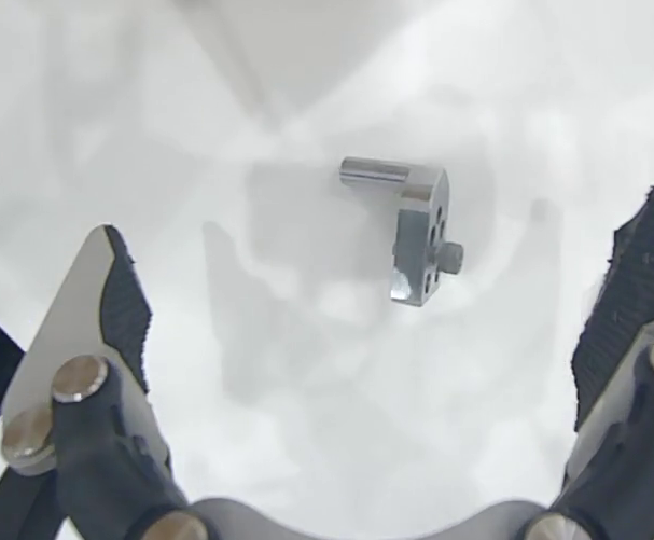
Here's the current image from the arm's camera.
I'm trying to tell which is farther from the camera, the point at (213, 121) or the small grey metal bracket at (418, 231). the point at (213, 121)
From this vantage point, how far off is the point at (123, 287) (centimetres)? approximately 10.9 centimetres
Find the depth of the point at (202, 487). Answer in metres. approximately 0.221 metres
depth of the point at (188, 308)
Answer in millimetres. approximately 199 millimetres
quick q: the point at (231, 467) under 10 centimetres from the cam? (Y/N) N
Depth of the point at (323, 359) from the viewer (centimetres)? approximately 19.6 centimetres
